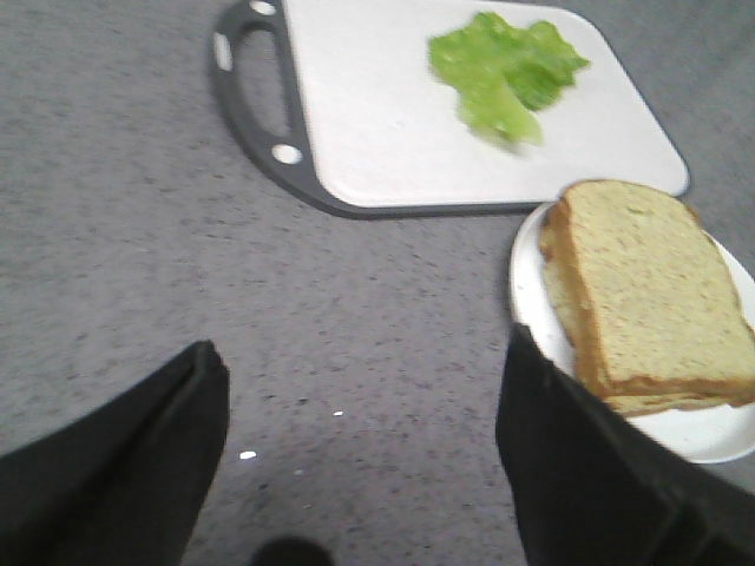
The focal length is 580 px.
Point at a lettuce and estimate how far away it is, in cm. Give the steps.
Pixel: (510, 71)
Edge pixels: (446, 35), (554, 102)
Apparent size = √((554 - 446)² + (102 - 35)²) = 127 px
Real size ≈ 10.3 cm
Distance from the camera = focal length × real size / apparent size = 580 × 10.3 / 127 = 47.0 cm
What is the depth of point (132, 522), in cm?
7.9
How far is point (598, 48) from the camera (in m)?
0.538
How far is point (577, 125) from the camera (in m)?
0.462
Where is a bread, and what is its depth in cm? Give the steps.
Pixel: (643, 295)
Edge pixels: (604, 180), (684, 408)
Apparent size = √((684 - 604)² + (408 - 180)²) = 242 px
Real size ≈ 14.2 cm
Distance from the camera = focal length × real size / apparent size = 580 × 14.2 / 242 = 34.0 cm
